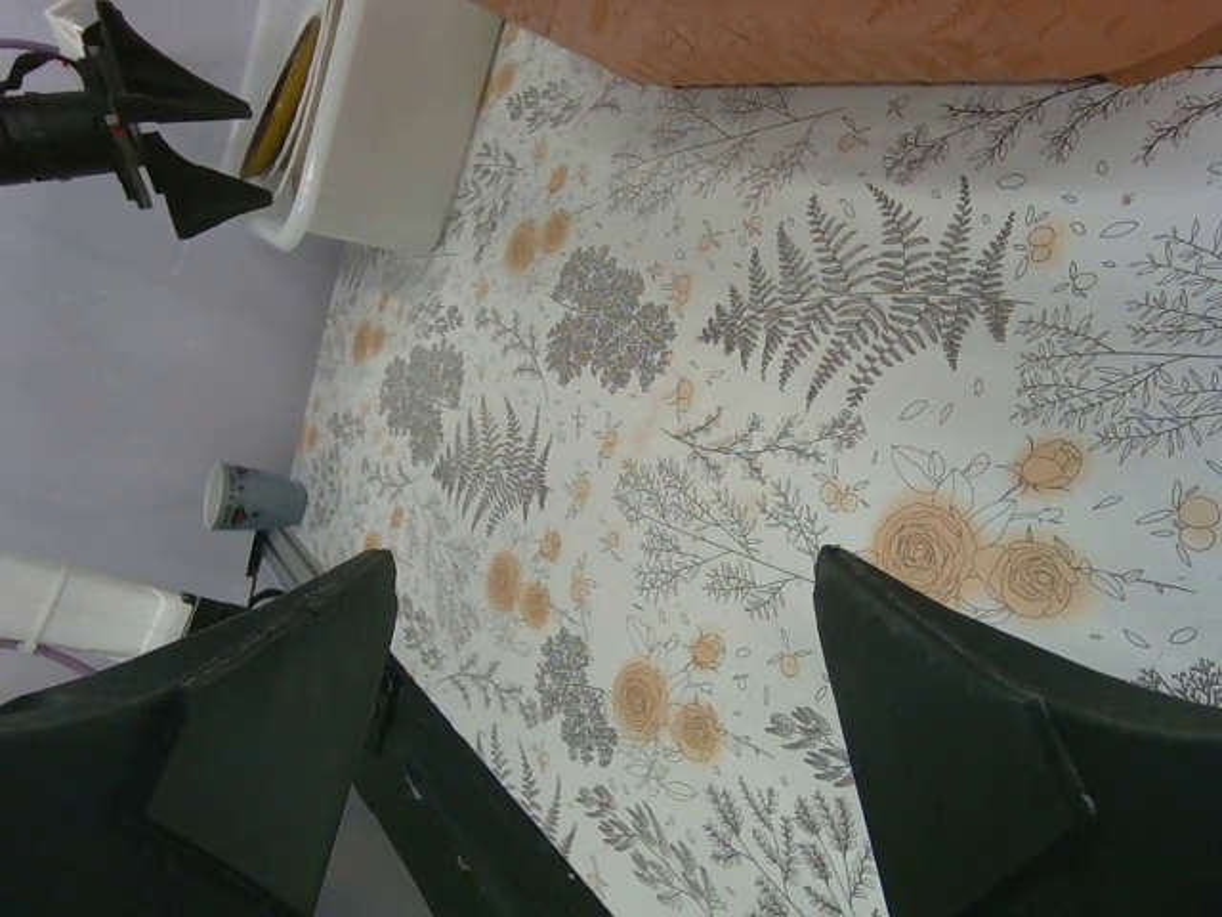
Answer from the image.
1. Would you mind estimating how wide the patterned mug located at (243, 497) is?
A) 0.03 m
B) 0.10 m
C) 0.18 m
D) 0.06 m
D)
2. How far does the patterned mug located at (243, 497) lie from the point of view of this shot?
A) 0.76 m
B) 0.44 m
A)
